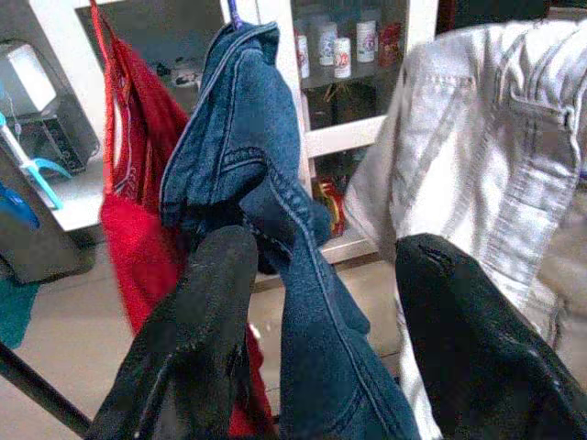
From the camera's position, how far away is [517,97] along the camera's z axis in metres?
0.293

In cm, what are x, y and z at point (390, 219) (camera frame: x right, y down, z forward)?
(10.9, -0.2, 43.2)

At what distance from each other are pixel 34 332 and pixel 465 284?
1.206m

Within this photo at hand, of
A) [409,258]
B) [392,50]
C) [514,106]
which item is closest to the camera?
[409,258]

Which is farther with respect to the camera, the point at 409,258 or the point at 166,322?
the point at 409,258

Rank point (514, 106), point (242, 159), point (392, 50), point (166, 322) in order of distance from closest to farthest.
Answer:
point (166, 322) < point (242, 159) < point (514, 106) < point (392, 50)

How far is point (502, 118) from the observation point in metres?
0.312

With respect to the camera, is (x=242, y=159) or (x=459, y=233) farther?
(x=459, y=233)

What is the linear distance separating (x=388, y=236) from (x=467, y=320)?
0.390m

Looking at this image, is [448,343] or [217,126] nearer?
[448,343]

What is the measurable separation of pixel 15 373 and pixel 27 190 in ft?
2.420

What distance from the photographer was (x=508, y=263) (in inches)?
12.57

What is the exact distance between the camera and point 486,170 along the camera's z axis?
33.2 cm

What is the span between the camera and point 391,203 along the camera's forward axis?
417 millimetres

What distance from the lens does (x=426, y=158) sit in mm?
368

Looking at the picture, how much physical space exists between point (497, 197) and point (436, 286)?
0.287 meters

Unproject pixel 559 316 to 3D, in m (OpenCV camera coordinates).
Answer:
(0.228, 0.083, 0.319)

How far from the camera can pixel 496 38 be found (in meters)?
0.308

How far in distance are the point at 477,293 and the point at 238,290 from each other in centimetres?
4.9

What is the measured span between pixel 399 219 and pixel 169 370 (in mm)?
368

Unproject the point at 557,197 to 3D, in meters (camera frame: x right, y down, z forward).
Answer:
(0.205, -0.019, 0.290)

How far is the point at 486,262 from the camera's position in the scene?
0.334m

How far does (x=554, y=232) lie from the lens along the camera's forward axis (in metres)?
0.304
